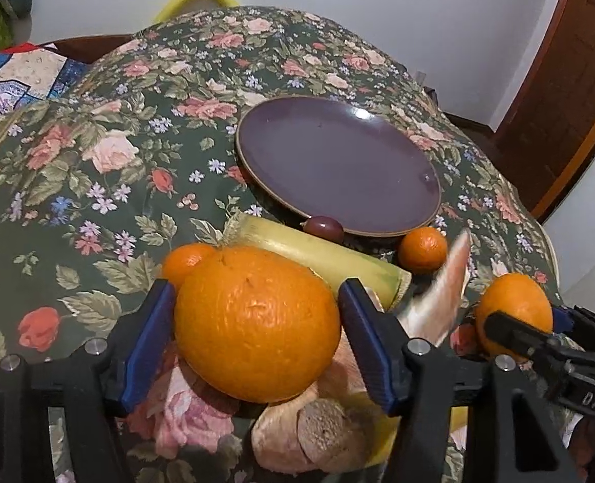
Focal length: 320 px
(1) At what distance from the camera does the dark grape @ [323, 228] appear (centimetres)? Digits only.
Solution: 19.7
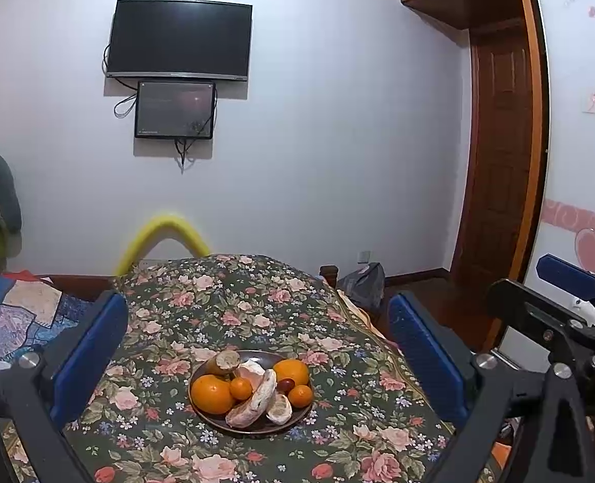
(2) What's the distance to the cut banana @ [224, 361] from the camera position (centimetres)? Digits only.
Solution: 41.6
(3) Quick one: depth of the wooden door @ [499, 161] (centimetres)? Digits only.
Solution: 185.7
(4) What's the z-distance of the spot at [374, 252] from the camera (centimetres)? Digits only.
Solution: 216.3
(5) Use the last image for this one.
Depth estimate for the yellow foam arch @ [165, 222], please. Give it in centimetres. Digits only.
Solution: 154.7
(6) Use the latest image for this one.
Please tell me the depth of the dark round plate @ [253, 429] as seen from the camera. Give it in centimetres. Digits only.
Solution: 38.7
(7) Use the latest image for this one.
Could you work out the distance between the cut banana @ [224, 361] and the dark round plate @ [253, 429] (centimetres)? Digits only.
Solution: 10.9
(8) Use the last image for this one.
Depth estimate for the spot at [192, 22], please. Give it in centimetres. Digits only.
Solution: 123.5
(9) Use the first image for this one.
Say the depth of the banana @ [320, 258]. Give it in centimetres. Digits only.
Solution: 17.7
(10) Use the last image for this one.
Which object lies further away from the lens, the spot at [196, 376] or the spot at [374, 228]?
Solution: spot at [374, 228]
